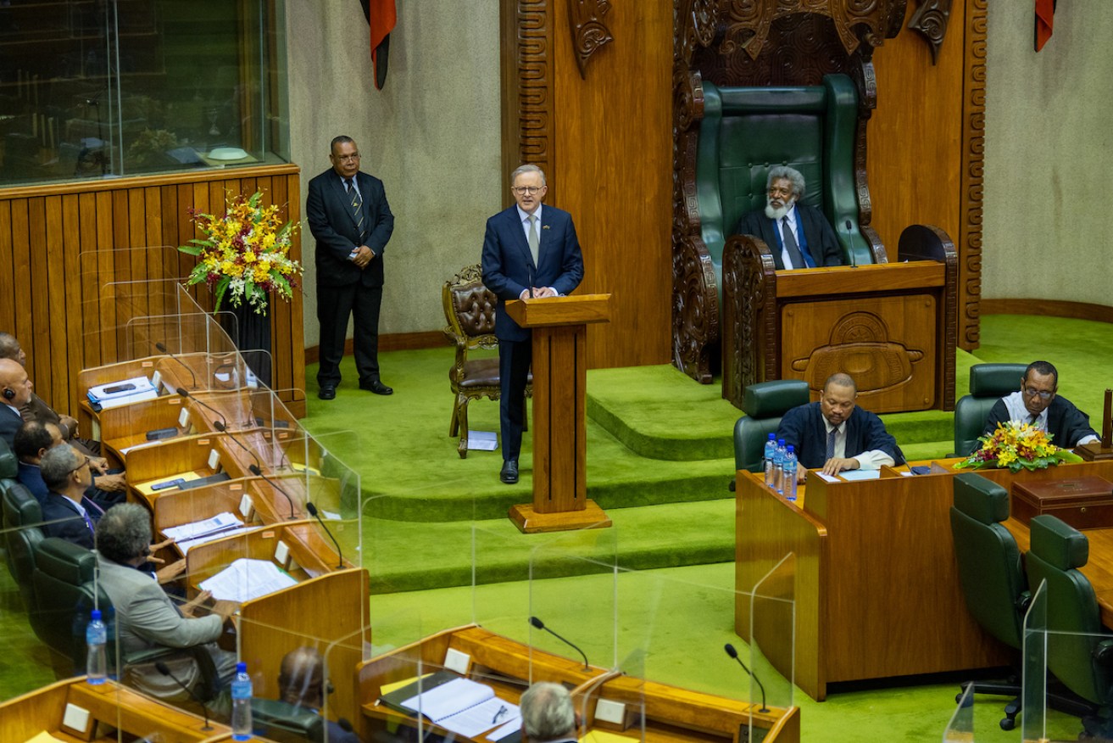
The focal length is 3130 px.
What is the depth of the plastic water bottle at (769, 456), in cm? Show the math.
Edges: (770, 432), (768, 486)
Real span ≈ 21.6 cm
Span in the image = √((770 − 768)² + (486 − 432)²) = 54 px
Depth = focal length × real span ÷ span in the image = 3130 × 21.6 ÷ 54 = 1252.0 cm
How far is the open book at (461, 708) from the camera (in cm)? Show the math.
Edges: (402, 703), (519, 721)
Real span ≈ 34.8 cm
Span in the image = √((519 − 402)² + (721 − 703)²) = 118 px
Depth = focal length × real span ÷ span in the image = 3130 × 34.8 ÷ 118 = 923.1 cm
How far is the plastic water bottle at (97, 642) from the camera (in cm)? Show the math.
Edges: (96, 609), (97, 684)
Real span ≈ 22.6 cm
Span in the image = √((97 − 96)² + (684 − 609)²) = 75 px
Depth = focal length × real span ÷ span in the image = 3130 × 22.6 ÷ 75 = 943.2 cm
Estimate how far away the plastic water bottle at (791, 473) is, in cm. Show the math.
Edges: (790, 444), (790, 500)
Real span ≈ 22.0 cm
Span in the image = 500 − 444 = 56 px
Depth = focal length × real span ÷ span in the image = 3130 × 22.0 ÷ 56 = 1229.6 cm
